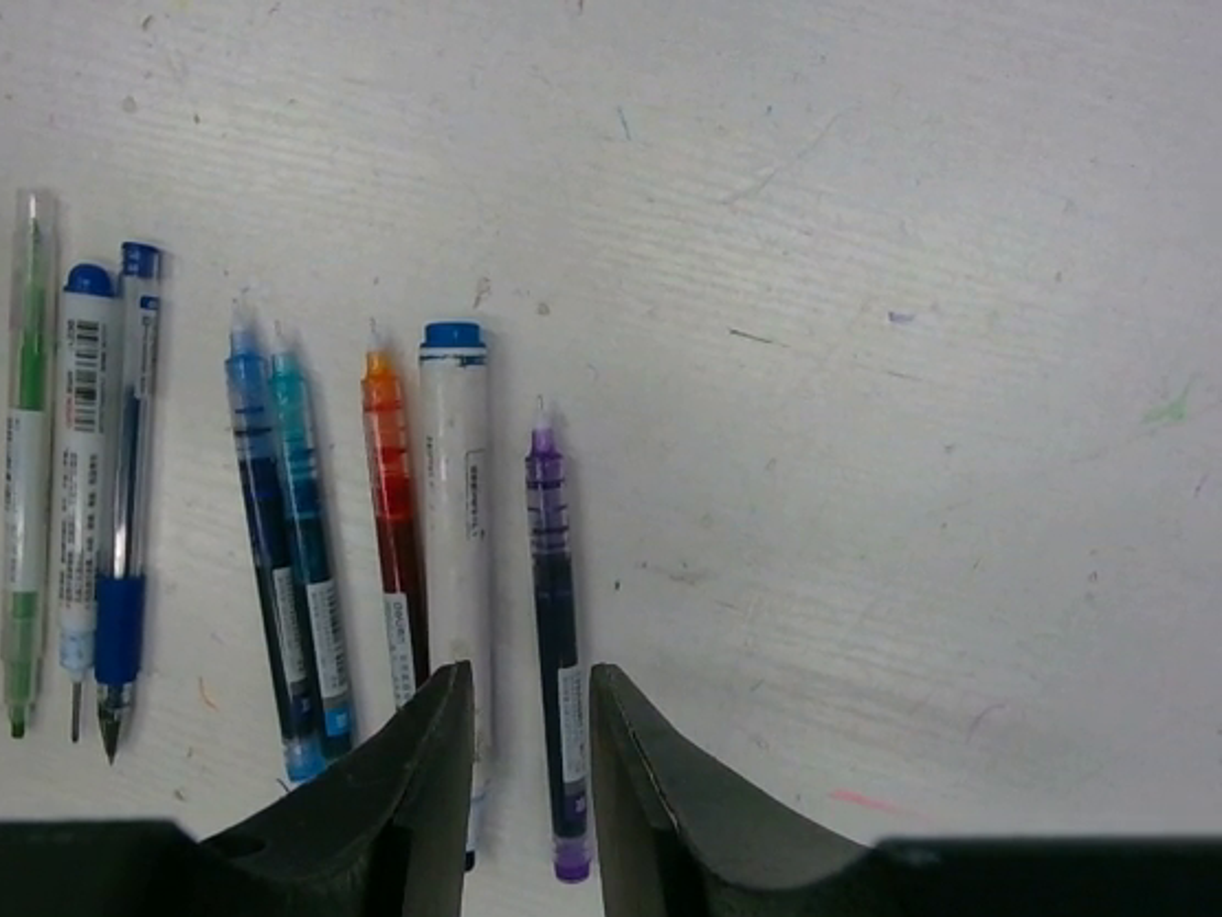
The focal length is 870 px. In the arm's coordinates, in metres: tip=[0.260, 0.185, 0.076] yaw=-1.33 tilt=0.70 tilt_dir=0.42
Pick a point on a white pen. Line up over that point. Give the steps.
White pen: at (453, 352)
Spot straight below the gripper: (567, 572)
Offset right in the picture: about -0.026 m
Offset up in the picture: about 0.051 m
Picture right, in the arm's axes = (cos(yaw), sin(yaw)) = (cos(-1.33), sin(-1.33)) = (0.238, -0.971)
Picture up, in the arm's axes = (-sin(yaw), cos(yaw)) = (0.971, 0.238)
Move = offset right * picture right + offset up * picture up = -0.026 * (0.238, -0.971) + 0.051 * (0.971, 0.238) = (0.043, 0.037) m
New position = tip + move = (0.260, 0.185) + (0.043, 0.037) = (0.303, 0.222) m
Distance to move = sqrt(0.043^2 + 0.037^2) = 0.057 m
Lined up before moving (within 0.02 m)? 0.057 >= 0.02, so no
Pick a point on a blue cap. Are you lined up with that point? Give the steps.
Blue cap: at (91, 280)
Spot straight below the gripper: (567, 572)
Offset right in the picture: about -0.116 m
Offset up in the picture: about 0.069 m
Picture right, in the arm's axes = (cos(yaw), sin(yaw)) = (cos(-1.33), sin(-1.33)) = (0.238, -0.971)
Picture up, in the arm's axes = (-sin(yaw), cos(yaw)) = (0.971, 0.238)
Move = offset right * picture right + offset up * picture up = -0.116 * (0.238, -0.971) + 0.069 * (0.971, 0.238) = (0.039, 0.129) m
New position = tip + move = (0.260, 0.185) + (0.039, 0.129) = (0.299, 0.314) m
Distance to move = sqrt(0.039^2 + 0.129^2) = 0.135 m
Lined up (within 0.02 m)? 0.135 >= 0.02, so no
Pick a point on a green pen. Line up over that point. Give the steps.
Green pen: at (31, 291)
Spot straight below the gripper: (567, 572)
Offset right in the picture: about -0.134 m
Offset up in the picture: about 0.066 m
Picture right, in the arm's axes = (cos(yaw), sin(yaw)) = (cos(-1.33), sin(-1.33)) = (0.238, -0.971)
Picture up, in the arm's axes = (-sin(yaw), cos(yaw)) = (0.971, 0.238)
Move = offset right * picture right + offset up * picture up = -0.134 * (0.238, -0.971) + 0.066 * (0.971, 0.238) = (0.032, 0.146) m
New position = tip + move = (0.260, 0.185) + (0.032, 0.146) = (0.292, 0.331) m
Distance to move = sqrt(0.032^2 + 0.146^2) = 0.149 m
Lined up before moving (within 0.02 m)? 0.149 >= 0.02, so no
